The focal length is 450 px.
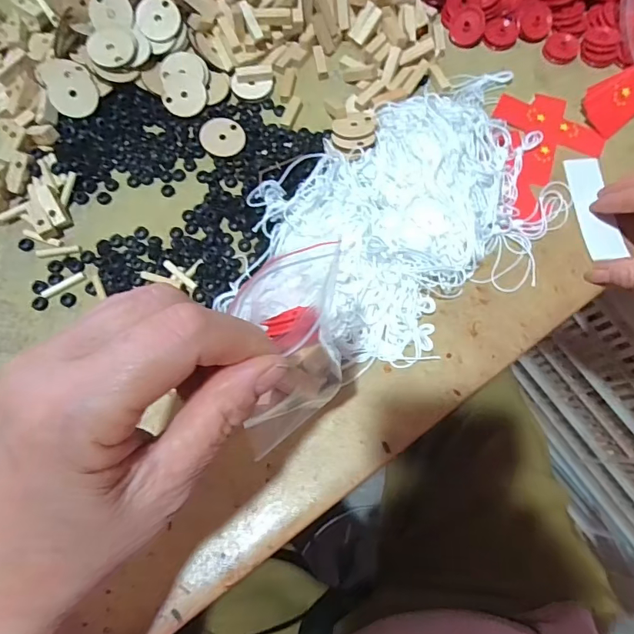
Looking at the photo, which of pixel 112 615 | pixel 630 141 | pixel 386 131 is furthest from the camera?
pixel 630 141

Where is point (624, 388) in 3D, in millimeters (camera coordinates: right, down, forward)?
(337, 78, 496)

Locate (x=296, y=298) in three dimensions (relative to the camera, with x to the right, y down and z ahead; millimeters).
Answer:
(-14, -12, 300)

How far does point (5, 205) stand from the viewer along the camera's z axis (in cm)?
34.5

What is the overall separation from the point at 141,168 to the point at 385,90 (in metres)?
0.21

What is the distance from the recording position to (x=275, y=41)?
1.273 ft

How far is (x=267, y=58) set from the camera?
38.5 centimetres

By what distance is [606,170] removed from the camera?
359 mm

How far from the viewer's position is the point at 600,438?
0.59 meters

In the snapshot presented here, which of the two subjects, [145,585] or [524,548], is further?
[524,548]

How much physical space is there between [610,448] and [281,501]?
51.1cm

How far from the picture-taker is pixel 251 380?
6.12 inches

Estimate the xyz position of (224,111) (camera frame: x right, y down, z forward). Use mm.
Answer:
(-77, -170, 374)

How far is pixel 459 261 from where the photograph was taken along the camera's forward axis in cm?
31.4

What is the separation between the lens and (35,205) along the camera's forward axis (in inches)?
13.28

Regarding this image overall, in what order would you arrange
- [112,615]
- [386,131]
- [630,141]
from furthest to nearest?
[630,141] → [386,131] → [112,615]

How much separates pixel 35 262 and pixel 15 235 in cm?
3.0

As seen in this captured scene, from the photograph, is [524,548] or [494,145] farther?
[524,548]

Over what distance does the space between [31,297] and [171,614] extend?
23.1 centimetres

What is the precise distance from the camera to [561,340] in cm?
54.2

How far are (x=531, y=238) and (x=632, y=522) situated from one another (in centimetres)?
51.5

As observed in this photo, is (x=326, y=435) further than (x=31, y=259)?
No

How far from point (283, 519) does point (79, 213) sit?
0.27 meters
